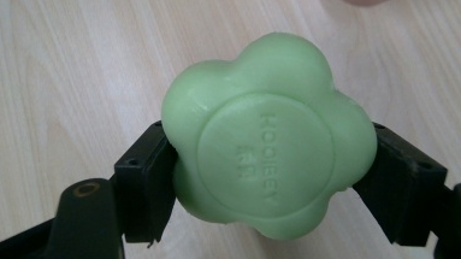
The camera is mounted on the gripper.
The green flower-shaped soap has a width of 6 centimeters.
